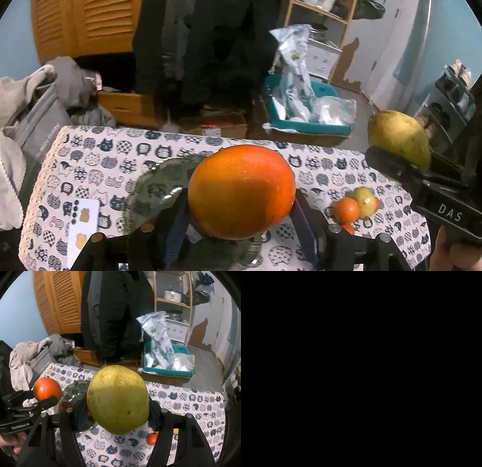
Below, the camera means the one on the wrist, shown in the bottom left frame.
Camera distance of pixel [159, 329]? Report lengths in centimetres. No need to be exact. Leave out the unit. 50
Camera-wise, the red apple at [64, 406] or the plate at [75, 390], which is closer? red apple
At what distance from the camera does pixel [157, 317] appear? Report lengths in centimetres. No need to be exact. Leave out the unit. 46
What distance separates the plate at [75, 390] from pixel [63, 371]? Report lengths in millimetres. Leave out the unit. 181
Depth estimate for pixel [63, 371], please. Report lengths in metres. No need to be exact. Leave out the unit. 0.51
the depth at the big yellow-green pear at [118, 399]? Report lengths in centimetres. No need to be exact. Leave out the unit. 7
